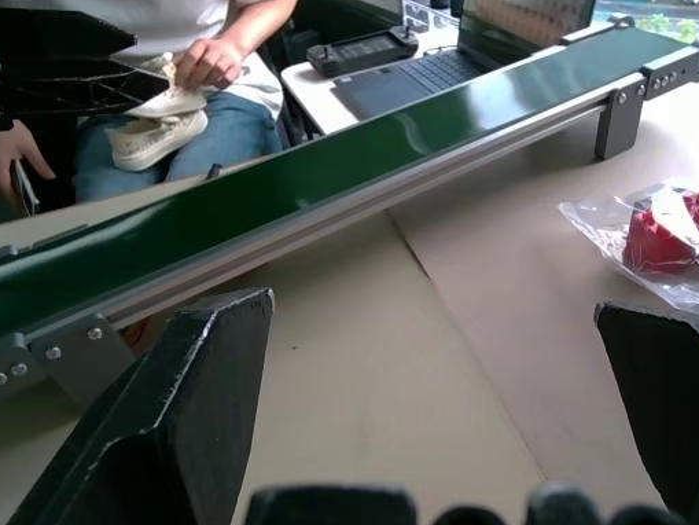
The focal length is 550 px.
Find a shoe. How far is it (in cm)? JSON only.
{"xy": [140, 143], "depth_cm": 82.4}
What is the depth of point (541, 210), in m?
0.440
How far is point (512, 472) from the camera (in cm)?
27.4
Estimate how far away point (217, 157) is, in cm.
84.0
